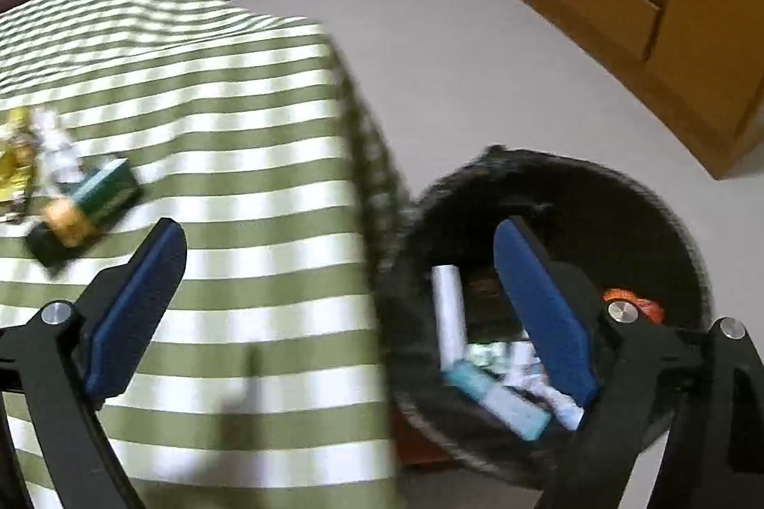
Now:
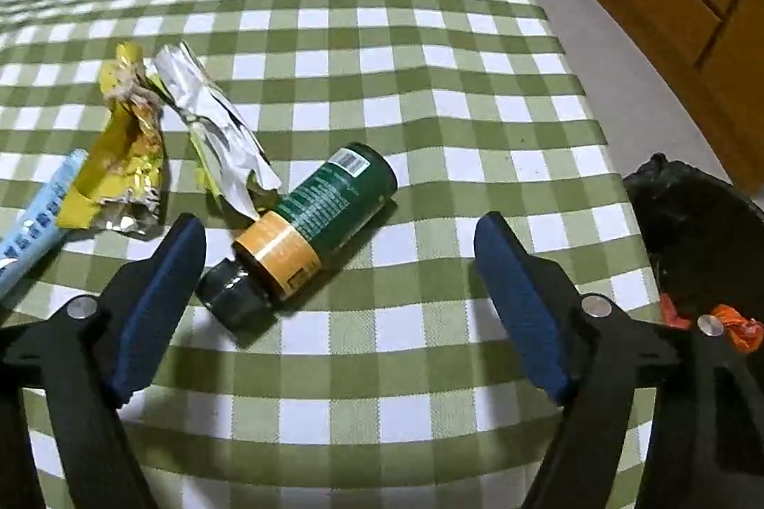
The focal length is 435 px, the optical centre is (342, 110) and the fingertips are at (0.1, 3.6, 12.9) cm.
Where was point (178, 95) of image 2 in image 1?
[41, 138]
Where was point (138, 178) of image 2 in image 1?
[14, 187]
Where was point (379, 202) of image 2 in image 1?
[131, 190]
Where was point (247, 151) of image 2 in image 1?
[64, 164]
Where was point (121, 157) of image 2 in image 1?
[8, 177]
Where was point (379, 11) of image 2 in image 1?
[181, 64]
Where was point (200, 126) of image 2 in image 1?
[44, 153]
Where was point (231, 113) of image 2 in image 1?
[65, 144]
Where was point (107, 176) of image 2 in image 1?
out of view
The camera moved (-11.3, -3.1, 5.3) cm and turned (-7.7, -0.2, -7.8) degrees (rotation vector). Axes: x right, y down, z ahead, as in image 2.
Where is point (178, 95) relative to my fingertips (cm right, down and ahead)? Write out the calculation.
Match in image 1: (41, 138)
Lens distortion: too large to triangulate
Depth ≈ 16.4 cm
Right of the camera ≈ -6.5 cm
Down from the camera ≈ -0.6 cm
From the fingertips = (right, down, depth) - fingertips = (-6.5, -0.6, 16.4) - (0.1, 3.6, 12.9) = (-6.6, -4.2, 3.5) cm
Between the fingers? no
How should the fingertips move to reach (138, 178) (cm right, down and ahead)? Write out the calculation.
Match in image 1: (14, 187)
Lens distortion: too large to triangulate
Depth ≈ 13.7 cm
Right of the camera ≈ -7.0 cm
Down from the camera ≈ 2.4 cm
From the fingertips = (right, down, depth) - fingertips = (-7.0, 2.4, 13.7) - (0.1, 3.6, 12.9) = (-7.1, -1.2, 0.8) cm
Between the fingers? no
